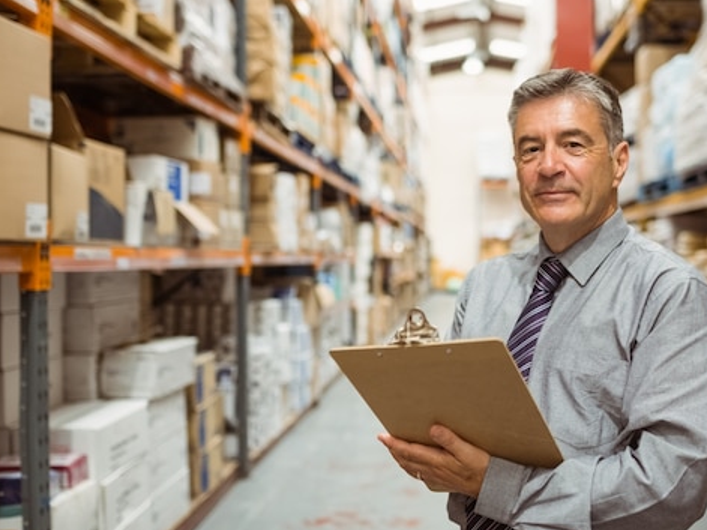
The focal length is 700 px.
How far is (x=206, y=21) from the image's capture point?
10.9 feet

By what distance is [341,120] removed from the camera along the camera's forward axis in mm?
6307

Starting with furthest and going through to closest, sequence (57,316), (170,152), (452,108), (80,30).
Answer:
(452,108), (170,152), (57,316), (80,30)

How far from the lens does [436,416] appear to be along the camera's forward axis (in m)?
1.22

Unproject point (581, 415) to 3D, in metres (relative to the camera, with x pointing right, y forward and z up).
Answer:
(0.42, 1.25, -0.27)

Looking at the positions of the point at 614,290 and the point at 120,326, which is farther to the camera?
the point at 120,326

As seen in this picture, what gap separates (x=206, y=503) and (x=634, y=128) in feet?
12.8

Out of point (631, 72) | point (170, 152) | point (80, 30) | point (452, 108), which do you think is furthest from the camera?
point (452, 108)

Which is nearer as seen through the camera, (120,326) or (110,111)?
(120,326)

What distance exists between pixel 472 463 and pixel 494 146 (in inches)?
622

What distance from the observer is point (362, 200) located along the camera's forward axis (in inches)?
307

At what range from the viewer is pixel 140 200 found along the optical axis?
9.03 feet

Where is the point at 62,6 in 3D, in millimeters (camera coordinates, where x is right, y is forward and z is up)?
(-863, 2158, 767)

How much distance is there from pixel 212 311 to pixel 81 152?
6.40ft

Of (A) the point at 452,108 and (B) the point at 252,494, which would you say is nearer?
(B) the point at 252,494

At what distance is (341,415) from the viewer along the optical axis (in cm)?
553

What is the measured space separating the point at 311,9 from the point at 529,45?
513 cm

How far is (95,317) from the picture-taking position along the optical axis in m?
2.92

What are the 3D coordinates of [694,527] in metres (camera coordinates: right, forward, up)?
(1.55, 3.08, -1.19)

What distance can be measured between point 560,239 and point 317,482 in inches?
111

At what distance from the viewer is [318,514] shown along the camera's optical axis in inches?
133

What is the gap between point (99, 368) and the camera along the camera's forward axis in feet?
9.59

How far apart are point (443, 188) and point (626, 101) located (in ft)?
42.9
